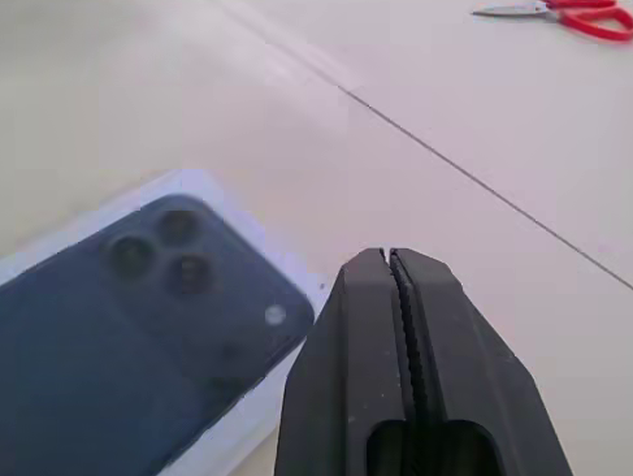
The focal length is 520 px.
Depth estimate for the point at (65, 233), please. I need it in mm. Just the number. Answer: 182
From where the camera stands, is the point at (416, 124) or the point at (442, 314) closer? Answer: point at (442, 314)
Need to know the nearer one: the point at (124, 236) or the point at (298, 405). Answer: point at (298, 405)
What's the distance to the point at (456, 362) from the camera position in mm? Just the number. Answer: 64
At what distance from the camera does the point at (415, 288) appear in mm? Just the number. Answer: 76
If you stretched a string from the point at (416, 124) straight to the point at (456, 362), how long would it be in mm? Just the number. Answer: 244
